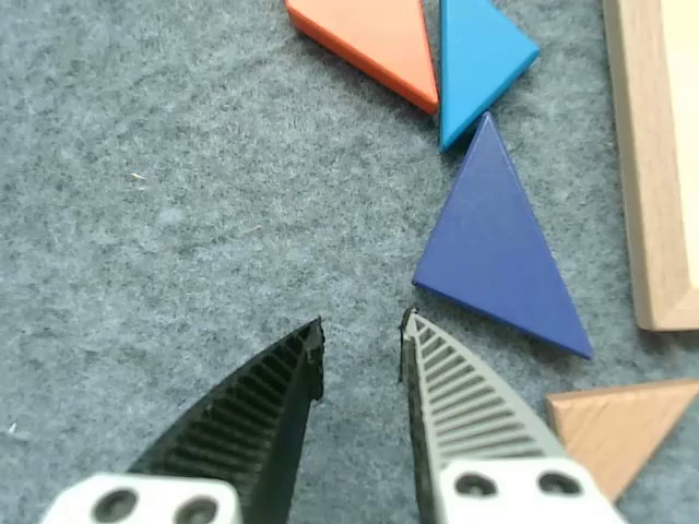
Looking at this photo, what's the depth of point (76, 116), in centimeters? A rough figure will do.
15 cm
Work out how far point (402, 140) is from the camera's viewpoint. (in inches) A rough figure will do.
5 in
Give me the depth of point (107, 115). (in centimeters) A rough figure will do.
15 cm
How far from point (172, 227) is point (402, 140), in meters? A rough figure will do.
0.07 m
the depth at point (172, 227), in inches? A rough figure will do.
6 in
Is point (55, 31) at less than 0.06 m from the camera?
nope
